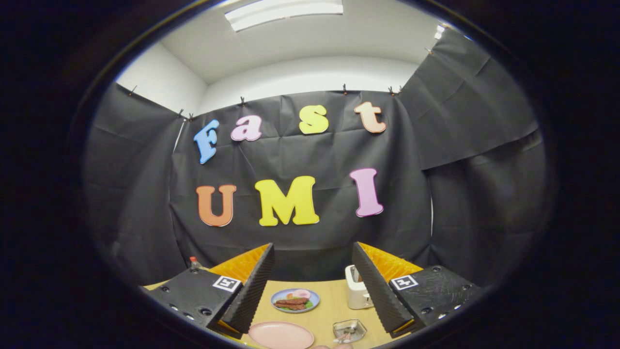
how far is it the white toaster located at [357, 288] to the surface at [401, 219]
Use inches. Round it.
About 22 inches.

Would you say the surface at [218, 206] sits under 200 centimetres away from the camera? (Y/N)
Y.

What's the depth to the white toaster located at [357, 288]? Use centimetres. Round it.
About 35 centimetres.

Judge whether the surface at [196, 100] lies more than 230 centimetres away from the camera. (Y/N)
N.

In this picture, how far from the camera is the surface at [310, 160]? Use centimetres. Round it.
About 90 centimetres.

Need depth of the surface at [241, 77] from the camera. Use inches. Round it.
About 51 inches.

